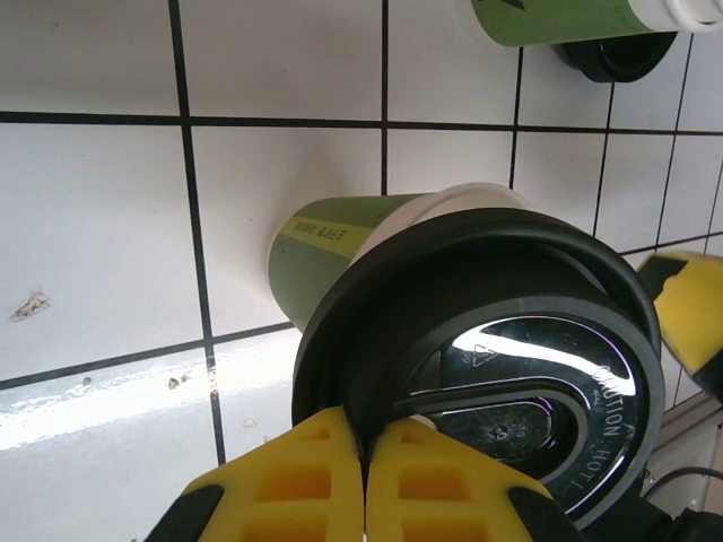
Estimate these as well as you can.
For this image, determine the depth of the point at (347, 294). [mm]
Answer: Approximately 85 millimetres.
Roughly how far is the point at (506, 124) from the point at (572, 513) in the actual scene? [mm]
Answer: It's about 233 millimetres.
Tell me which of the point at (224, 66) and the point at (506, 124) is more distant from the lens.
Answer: That's the point at (506, 124).
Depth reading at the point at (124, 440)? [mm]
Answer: 203 millimetres.
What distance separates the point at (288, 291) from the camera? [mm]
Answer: Maybe 187 millimetres.
